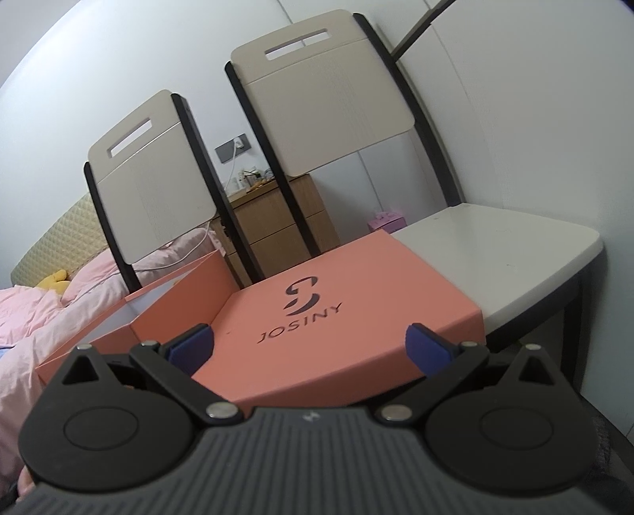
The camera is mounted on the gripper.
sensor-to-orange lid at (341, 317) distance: 27.1 cm.
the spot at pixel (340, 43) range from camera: 51.5 cm.
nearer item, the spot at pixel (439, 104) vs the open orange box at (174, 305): The open orange box at (174, 305).
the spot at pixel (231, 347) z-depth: 31.2 cm.
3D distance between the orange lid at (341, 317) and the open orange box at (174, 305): 22.8 cm.
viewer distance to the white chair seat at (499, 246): 32.0 cm.
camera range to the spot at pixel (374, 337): 21.9 cm.
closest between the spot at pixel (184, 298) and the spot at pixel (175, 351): The spot at pixel (175, 351).
